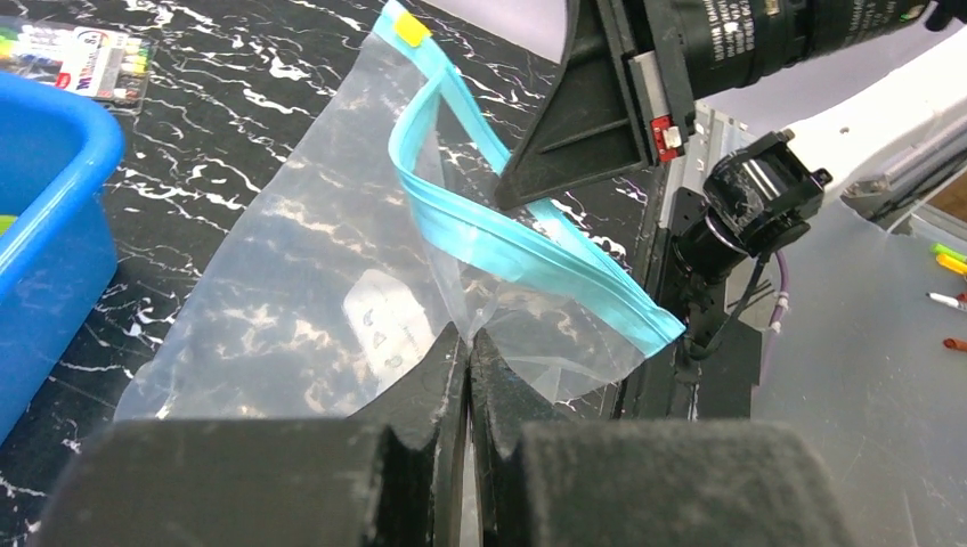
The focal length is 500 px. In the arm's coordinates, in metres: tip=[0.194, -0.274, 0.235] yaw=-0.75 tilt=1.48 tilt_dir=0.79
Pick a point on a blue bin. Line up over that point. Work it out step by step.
Blue bin: pixel (62, 137)
Spot straight below the gripper: (376, 488)
Gap right in the picture: about -0.217 m
Gap up in the picture: about 0.159 m
Picture right, in the arm's axes = (cos(yaw), sin(yaw)) = (cos(-0.75), sin(-0.75)) = (0.732, -0.682)
Picture up, in the arm's axes = (-sin(yaw), cos(yaw)) = (0.682, 0.732)
Move = gap right * picture right + gap up * picture up = -0.217 * (0.732, -0.682) + 0.159 * (0.682, 0.732) = (-0.050, 0.264) m
Goal = tip + move = (0.194, -0.274) + (-0.050, 0.264) = (0.144, -0.010) m
Distance to move = sqrt((-0.050)^2 + 0.264^2) = 0.269 m
Lined up already (within 0.02 m)? 0.269 >= 0.02, so no
